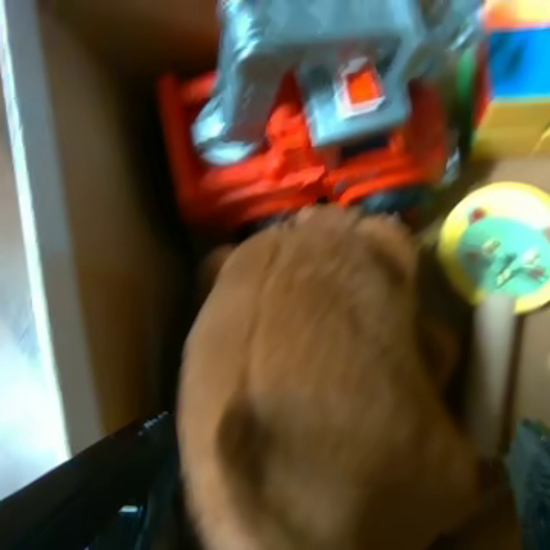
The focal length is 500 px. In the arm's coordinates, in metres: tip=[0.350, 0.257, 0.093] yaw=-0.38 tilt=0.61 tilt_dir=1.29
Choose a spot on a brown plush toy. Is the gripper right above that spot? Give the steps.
Brown plush toy: at (317, 384)
Spot straight below the gripper: (344, 444)
Gap right in the picture ≈ -0.006 m
Gap up in the picture ≈ 0.013 m
Picture right, in the arm's axes = (cos(yaw), sin(yaw)) = (cos(-0.38), sin(-0.38)) = (0.929, -0.371)
Picture up, in the arm's axes = (-sin(yaw), cos(yaw)) = (0.371, 0.929)
Move = gap right × picture right + gap up × picture up = -0.006 × (0.929, -0.371) + 0.013 × (0.371, 0.929) = (-0.001, 0.014) m
New position = tip + move = (0.350, 0.257) + (-0.001, 0.014) = (0.349, 0.271) m
Distance to move = √((-0.001)² + 0.014²) = 0.014 m
Lined up (within 0.02 m)? 0.014 < 0.02, so yes
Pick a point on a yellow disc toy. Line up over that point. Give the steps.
Yellow disc toy: at (512, 248)
Spot straight below the gripper: (344, 444)
Gap right in the picture ≈ 0.059 m
Gap up in the picture ≈ 0.060 m
Picture right, in the arm's axes = (cos(yaw), sin(yaw)) = (cos(-0.38), sin(-0.38)) = (0.929, -0.371)
Picture up, in the arm's axes = (-sin(yaw), cos(yaw)) = (0.371, 0.929)
Move = gap right × picture right + gap up × picture up = 0.059 × (0.929, -0.371) + 0.060 × (0.371, 0.929) = (0.077, 0.034) m
New position = tip + move = (0.350, 0.257) + (0.077, 0.034) = (0.427, 0.291) m
Distance to move = √(0.077² + 0.034²) = 0.084 m
Lined up already (within 0.02 m)? 0.084 ≥ 0.02, so no
